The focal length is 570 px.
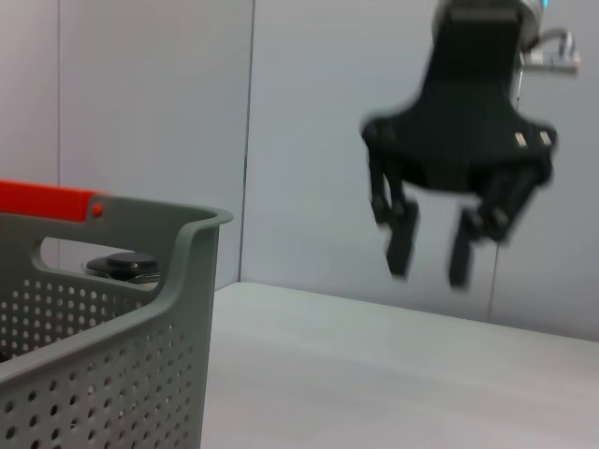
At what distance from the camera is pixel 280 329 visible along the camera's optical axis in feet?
2.305

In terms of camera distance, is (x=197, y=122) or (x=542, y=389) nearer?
(x=542, y=389)

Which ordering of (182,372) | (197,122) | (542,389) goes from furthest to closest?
(197,122), (542,389), (182,372)

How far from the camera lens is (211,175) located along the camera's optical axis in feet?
2.618

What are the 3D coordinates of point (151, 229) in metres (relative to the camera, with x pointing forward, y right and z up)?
(0.389, -0.097, -0.001)

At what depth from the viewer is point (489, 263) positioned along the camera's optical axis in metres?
0.806

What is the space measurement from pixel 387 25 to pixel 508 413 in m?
0.529

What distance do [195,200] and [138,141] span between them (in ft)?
0.475

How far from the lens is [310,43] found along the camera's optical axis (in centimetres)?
82.8

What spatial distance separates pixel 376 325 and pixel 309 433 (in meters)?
0.295

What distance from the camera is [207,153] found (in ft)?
2.557

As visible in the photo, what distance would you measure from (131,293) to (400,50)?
1.818 ft

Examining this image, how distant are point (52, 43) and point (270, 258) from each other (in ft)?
1.563

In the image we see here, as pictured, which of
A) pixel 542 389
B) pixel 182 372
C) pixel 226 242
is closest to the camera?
pixel 182 372

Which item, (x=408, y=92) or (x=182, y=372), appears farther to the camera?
(x=408, y=92)

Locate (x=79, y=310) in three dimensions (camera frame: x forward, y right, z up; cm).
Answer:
(42.1, -15.7, -6.1)

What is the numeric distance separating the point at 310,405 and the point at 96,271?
222 millimetres

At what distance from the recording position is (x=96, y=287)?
41.5cm

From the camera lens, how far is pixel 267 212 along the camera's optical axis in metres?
0.892

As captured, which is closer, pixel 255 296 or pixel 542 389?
pixel 542 389

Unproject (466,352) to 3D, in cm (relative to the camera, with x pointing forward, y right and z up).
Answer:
(67.4, 20.3, -14.7)

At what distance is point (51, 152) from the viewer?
530mm

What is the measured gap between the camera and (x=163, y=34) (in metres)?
0.658
